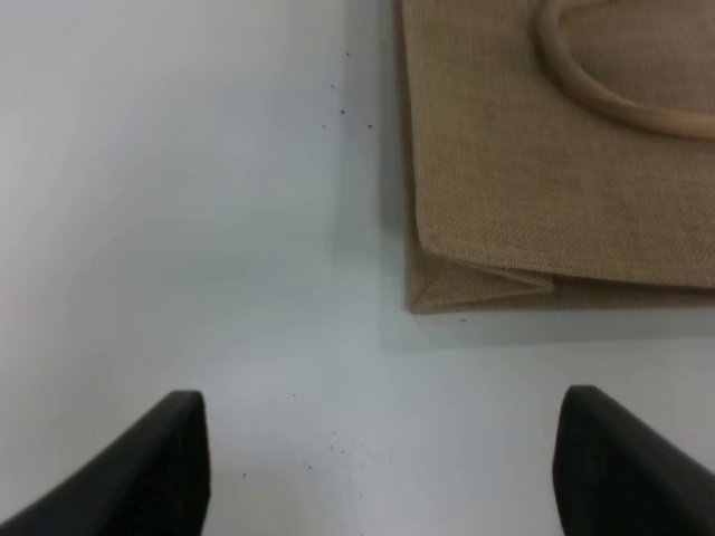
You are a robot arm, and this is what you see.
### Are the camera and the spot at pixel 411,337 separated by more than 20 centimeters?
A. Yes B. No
A

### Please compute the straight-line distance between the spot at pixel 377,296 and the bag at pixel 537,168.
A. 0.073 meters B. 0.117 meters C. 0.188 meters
B

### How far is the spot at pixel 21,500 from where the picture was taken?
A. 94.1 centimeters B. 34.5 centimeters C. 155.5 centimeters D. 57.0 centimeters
B

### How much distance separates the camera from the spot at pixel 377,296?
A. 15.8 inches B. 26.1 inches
A

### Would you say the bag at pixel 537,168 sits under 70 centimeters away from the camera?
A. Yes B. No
A

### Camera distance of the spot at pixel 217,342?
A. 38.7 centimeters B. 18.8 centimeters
A

